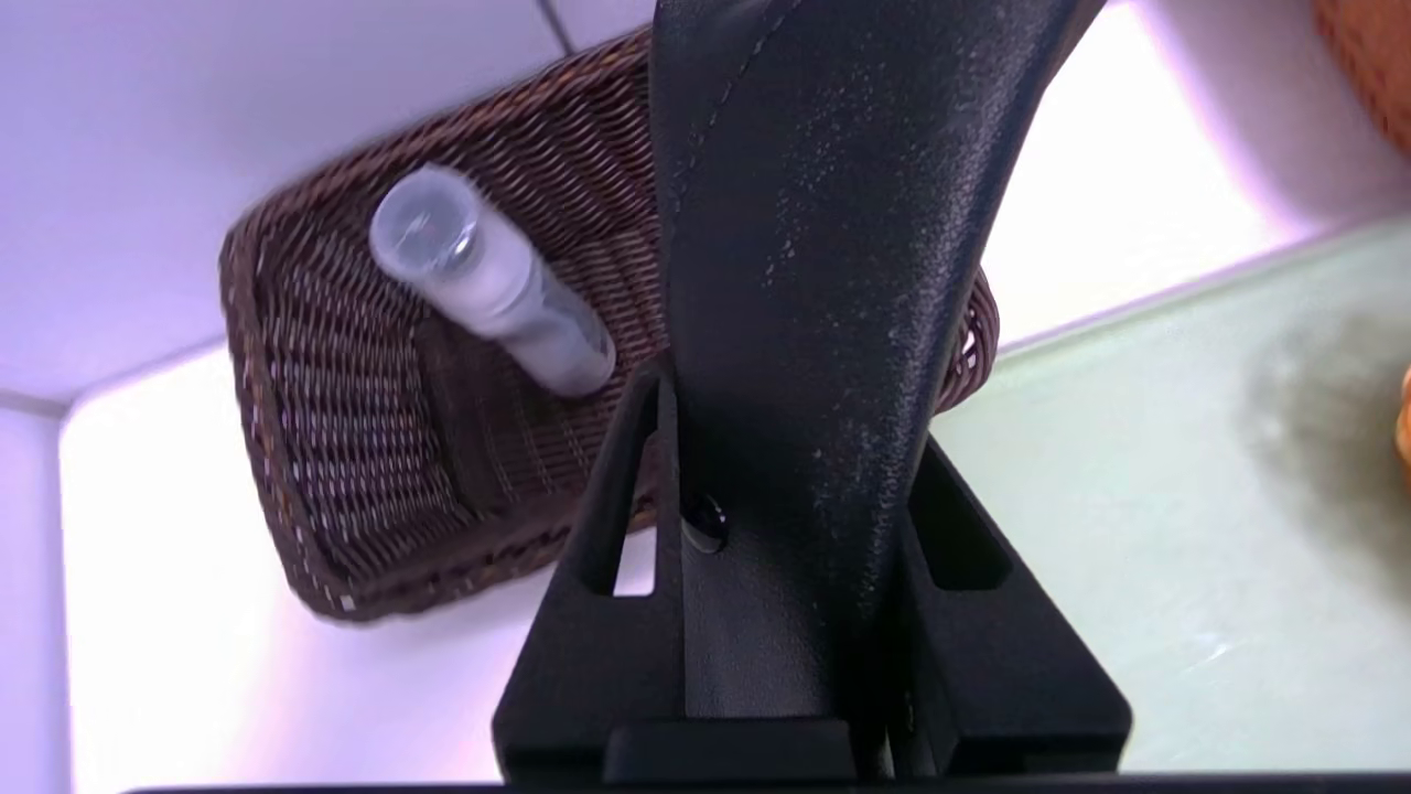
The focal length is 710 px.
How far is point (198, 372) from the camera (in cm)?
44.8
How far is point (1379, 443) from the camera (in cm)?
30.8
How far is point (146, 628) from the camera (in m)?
0.41
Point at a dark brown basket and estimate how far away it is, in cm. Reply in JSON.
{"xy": [423, 459], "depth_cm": 37.2}
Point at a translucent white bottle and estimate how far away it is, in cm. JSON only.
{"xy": [453, 249], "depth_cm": 23.4}
